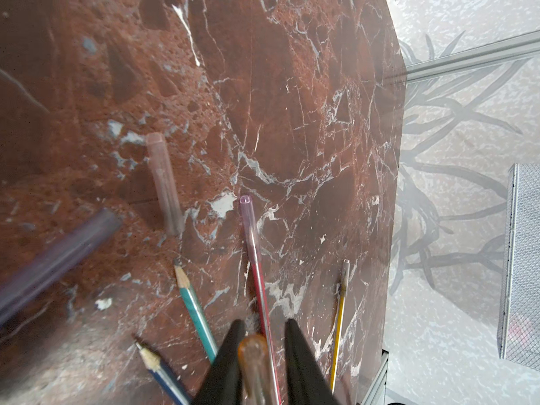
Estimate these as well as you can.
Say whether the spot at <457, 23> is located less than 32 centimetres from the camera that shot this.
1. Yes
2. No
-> 2.
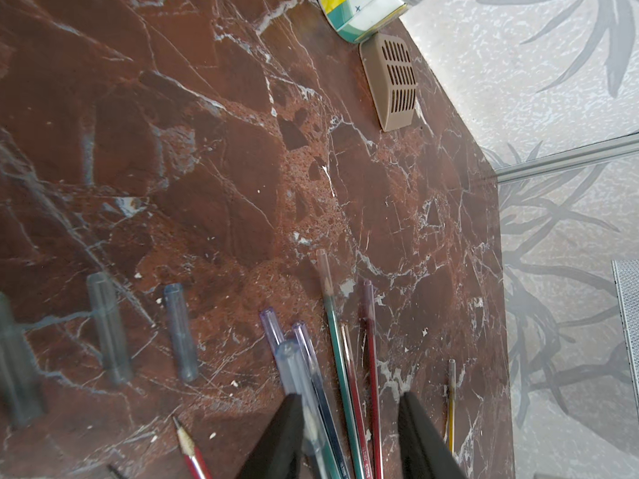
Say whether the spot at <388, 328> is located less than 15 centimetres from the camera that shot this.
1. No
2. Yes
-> 1.
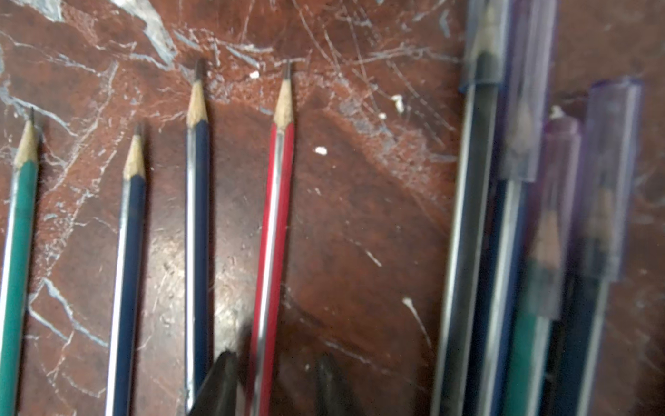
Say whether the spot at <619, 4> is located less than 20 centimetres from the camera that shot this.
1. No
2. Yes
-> 2.
